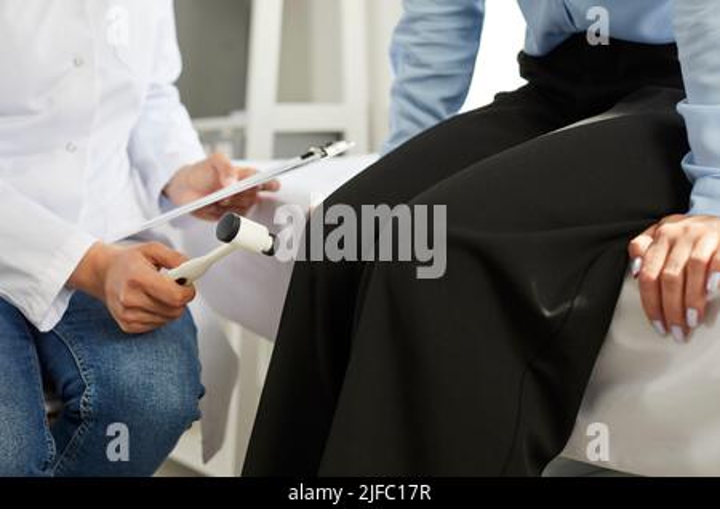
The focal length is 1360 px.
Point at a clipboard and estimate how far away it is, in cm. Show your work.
Position in the image: (242, 186)
Edge pixels: (111, 240), (354, 144)
Size in the image = sqrt((354 - 111)^2 + (240 - 144)^2) = 261 px
Real size ≈ 27.0 cm
Depth = focal length * real size / size in the image = 1360 * 27.0 / 261 = 140.7 cm
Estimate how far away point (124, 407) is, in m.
1.449
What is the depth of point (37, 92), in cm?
149.4
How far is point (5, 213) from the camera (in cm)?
140.2
